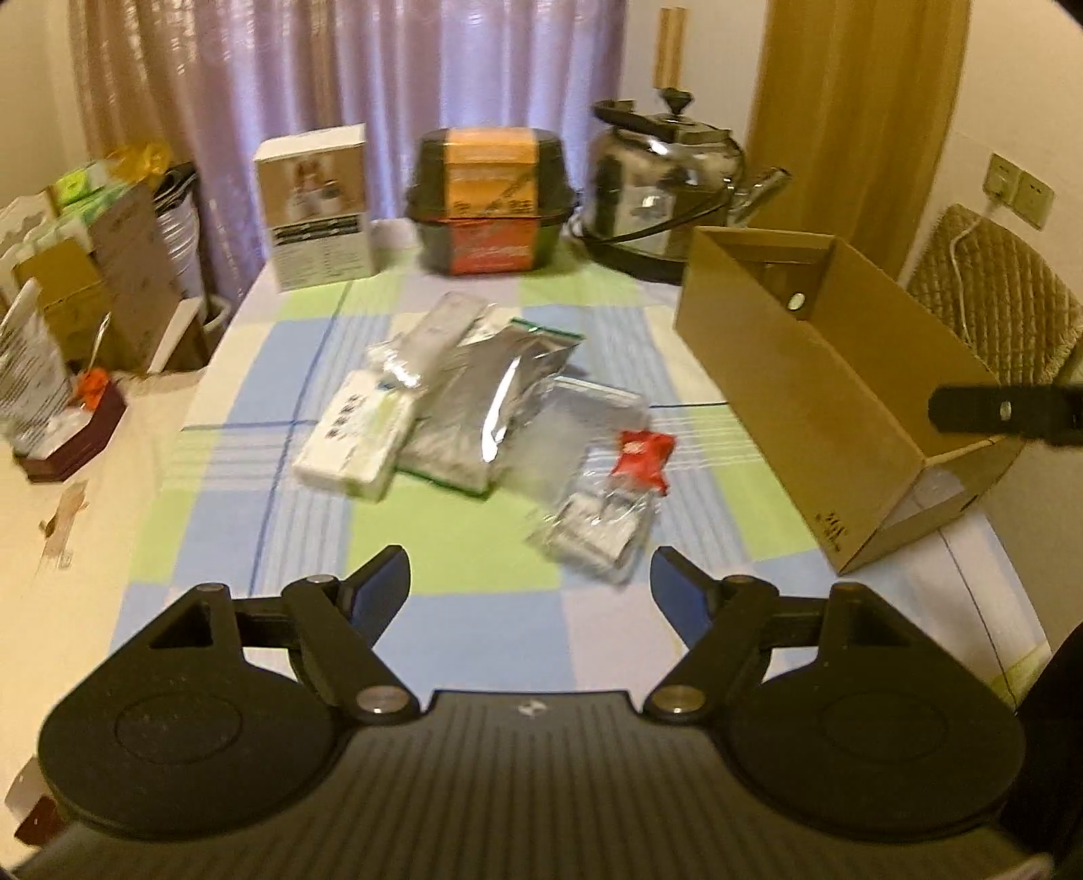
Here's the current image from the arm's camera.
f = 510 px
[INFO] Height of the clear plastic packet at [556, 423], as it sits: 1.5 in
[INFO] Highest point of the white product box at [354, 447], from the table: 0.9 in
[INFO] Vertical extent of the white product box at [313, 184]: 7.3 in
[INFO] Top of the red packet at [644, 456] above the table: 0.7 in
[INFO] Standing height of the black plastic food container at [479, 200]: 6.8 in
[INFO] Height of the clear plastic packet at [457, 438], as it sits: 2.2 in
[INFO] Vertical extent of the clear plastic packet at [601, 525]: 0.7 in
